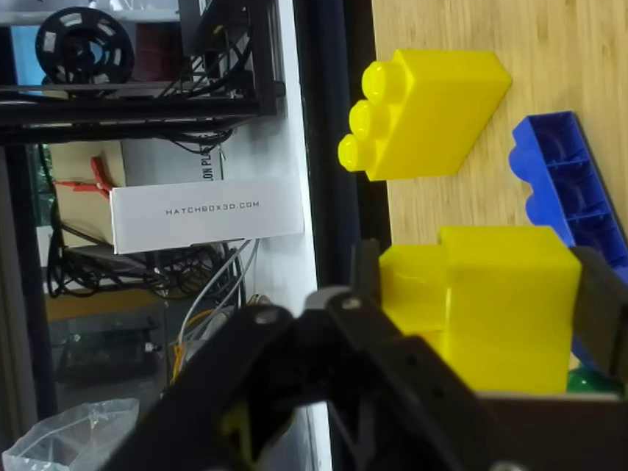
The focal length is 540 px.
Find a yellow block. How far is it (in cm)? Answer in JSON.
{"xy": [435, 90], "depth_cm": 35.2}
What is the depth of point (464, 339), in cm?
15.8
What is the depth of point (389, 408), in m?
0.092
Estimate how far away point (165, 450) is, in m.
0.080
